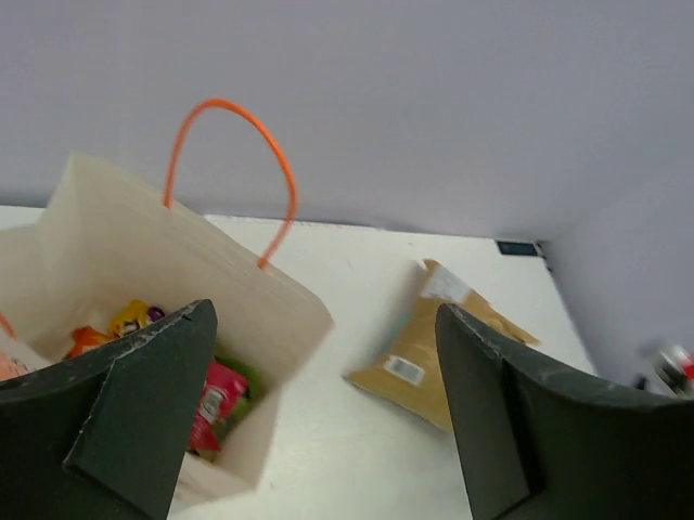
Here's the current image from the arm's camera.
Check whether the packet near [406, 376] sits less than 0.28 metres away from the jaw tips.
No.

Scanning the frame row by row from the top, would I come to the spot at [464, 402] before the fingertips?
No.

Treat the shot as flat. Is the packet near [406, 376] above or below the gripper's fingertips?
The packet near [406, 376] appears below the gripper's fingertips in the shot.

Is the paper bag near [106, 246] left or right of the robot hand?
Should be left.

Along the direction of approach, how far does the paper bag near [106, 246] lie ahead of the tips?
Roughly 134 millimetres ahead of the tips.

